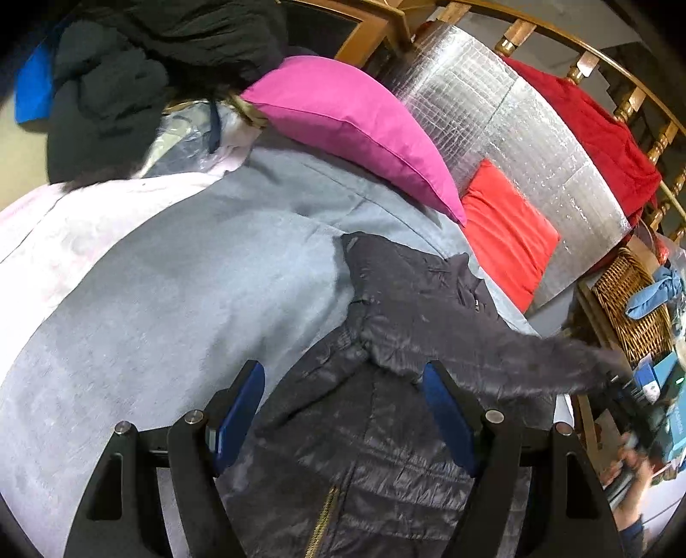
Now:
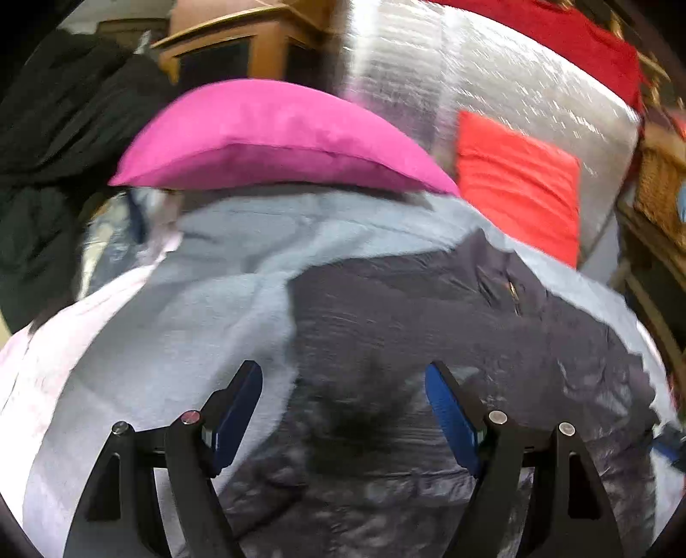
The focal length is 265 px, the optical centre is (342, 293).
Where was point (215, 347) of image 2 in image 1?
[282, 261]
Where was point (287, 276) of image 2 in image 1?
[334, 231]
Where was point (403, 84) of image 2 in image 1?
[450, 117]
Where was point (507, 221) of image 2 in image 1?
[484, 257]
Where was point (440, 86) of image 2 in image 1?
[479, 132]
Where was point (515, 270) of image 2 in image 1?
[480, 292]
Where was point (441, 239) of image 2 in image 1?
[440, 249]
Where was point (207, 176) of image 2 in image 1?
[311, 132]
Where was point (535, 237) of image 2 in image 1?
[500, 278]
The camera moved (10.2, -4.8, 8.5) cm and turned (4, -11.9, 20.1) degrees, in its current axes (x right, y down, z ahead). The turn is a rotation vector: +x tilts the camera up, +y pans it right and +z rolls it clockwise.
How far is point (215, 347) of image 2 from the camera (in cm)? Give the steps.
Same point in image 1: (282, 261)
Lens distortion: too large to triangulate
Depth: about 21.1 cm
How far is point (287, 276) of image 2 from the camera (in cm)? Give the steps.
Same point in image 1: (334, 231)
Lens distortion: small
Corrected for the turn = (334, 231) rotated by (-4, 11.9, -20.1) degrees = (370, 246)
Parallax in x = 370 - 287 = 83 px
Pixels from centre = 370 - 342 = 28 px
Depth = (focal length * move right - pixels from centre * move ahead) / parallax = (265 * 10.2 - 28 * 8.5) / 83 = (2703 - 238) / 83 = 2465 / 83 = 29.7 cm
